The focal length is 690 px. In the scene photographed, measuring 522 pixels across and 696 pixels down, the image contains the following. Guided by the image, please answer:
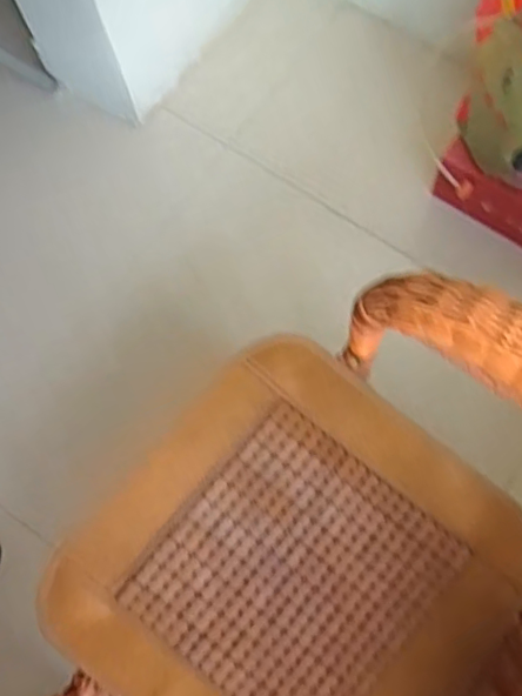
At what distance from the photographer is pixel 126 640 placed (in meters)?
0.729

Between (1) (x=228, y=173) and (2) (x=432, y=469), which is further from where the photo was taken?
(1) (x=228, y=173)

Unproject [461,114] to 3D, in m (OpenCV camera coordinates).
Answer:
(0.358, -0.413, 1.244)

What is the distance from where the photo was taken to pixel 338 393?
80.6cm

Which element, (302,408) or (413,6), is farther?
(413,6)

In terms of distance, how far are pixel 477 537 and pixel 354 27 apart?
1108 mm

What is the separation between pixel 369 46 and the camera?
4.653ft

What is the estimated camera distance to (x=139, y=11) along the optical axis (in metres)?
1.626

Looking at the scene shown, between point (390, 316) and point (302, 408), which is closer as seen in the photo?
point (390, 316)

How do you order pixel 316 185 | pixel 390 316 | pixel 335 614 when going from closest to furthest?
pixel 390 316 → pixel 335 614 → pixel 316 185

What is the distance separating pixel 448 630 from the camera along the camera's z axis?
2.374 feet

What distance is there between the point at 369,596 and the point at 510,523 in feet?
0.593

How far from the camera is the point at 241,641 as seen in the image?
0.737 m

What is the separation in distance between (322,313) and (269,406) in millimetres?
657

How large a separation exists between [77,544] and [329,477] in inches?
11.57

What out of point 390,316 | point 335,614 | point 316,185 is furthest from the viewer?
point 316,185

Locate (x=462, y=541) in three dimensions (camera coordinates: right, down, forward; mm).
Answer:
(231, 222, 760)

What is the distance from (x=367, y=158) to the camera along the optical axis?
1367 millimetres

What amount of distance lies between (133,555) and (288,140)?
3.069 feet

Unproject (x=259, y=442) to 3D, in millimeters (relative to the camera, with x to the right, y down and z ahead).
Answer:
(-2, 109, 781)

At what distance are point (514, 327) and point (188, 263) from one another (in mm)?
955

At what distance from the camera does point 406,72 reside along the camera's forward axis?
1374 mm

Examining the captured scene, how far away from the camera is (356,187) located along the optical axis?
1.376m
